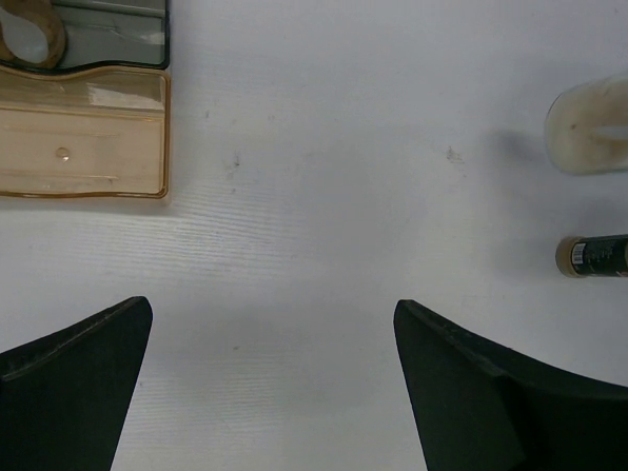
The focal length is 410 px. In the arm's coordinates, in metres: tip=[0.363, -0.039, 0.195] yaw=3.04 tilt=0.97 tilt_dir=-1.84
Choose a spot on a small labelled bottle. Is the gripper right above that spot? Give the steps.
Small labelled bottle: pixel (592, 256)
Going straight down, the gripper lands at: (228, 297)
Gap right in the picture ~ 0.306 m
Gap up in the picture ~ 0.034 m
Picture right, in the arm's axes = (cos(yaw), sin(yaw)) = (cos(3.04), sin(3.04)) = (-0.995, 0.101)
Picture up, in the arm's axes = (-sin(yaw), cos(yaw)) = (-0.101, -0.995)
Move = gap right * picture right + gap up * picture up = 0.306 * (-0.995, 0.101) + 0.034 * (-0.101, -0.995) = (-0.308, -0.003) m
Target = tip + move = (0.363, -0.039) + (-0.308, -0.003) = (0.055, -0.042) m
Length of the move = sqrt((-0.308)**2 + (-0.003)**2) = 0.308 m
Lined up (within 0.02 m)? 0.308 >= 0.02, so no
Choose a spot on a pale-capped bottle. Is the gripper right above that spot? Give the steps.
Pale-capped bottle: pixel (592, 126)
Going straight down, the gripper lands at: (228, 297)
Gap right in the picture ~ 0.234 m
Gap up in the picture ~ 0.115 m
Picture right, in the arm's axes = (cos(yaw), sin(yaw)) = (cos(3.04), sin(3.04)) = (-0.995, 0.101)
Picture up, in the arm's axes = (-sin(yaw), cos(yaw)) = (-0.101, -0.995)
Move = gap right * picture right + gap up * picture up = 0.234 * (-0.995, 0.101) + 0.115 * (-0.101, -0.995) = (-0.244, -0.091) m
Target = tip + move = (0.363, -0.039) + (-0.244, -0.091) = (0.119, -0.130) m
Length of the move = sqrt((-0.244)**2 + (-0.091)**2) = 0.260 m
Lined up (within 0.02 m)? 0.260 >= 0.02, so no
